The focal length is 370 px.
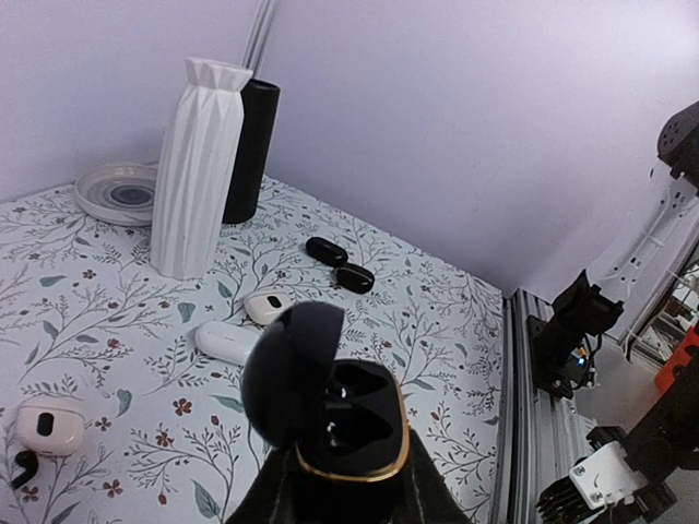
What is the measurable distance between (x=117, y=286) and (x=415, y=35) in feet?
2.151

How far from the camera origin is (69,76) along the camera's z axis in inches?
15.69

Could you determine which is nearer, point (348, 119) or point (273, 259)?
point (273, 259)

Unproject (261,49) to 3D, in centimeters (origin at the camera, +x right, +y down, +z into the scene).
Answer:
(-19.2, -47.0, 74.2)

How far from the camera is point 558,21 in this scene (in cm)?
51.1

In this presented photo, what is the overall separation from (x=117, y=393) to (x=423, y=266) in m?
0.523

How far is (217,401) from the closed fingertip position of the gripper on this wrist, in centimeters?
23.3

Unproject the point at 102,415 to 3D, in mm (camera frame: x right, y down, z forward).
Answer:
(-189, 123, 228)

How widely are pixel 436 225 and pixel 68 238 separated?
643 millimetres

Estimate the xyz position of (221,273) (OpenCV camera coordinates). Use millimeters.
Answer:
(-154, 20, 442)

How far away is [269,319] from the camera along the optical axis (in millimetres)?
381

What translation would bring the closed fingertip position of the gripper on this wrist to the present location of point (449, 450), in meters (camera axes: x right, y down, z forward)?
(0.099, 0.135, 0.224)

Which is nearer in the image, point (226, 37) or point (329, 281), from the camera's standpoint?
point (329, 281)

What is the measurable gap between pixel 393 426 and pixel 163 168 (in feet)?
1.177

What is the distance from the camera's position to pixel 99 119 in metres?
0.491

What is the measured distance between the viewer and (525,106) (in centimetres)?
59.5

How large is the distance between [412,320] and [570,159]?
435 millimetres

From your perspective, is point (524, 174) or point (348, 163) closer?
point (524, 174)

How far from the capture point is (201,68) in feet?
0.975

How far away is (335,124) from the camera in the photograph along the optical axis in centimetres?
74.9

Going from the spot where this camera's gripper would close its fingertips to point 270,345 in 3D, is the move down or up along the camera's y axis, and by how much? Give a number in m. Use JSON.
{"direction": "up", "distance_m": 0.032}

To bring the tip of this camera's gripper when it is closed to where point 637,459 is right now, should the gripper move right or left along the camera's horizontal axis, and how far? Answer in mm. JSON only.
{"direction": "right", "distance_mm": 229}

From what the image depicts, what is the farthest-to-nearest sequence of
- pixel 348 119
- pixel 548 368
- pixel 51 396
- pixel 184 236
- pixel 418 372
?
pixel 348 119 > pixel 548 368 > pixel 418 372 > pixel 184 236 > pixel 51 396

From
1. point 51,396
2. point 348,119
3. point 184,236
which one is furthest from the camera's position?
point 348,119

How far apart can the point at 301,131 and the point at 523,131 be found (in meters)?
0.461

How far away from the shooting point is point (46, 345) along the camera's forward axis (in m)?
0.252

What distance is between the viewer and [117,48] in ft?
1.474
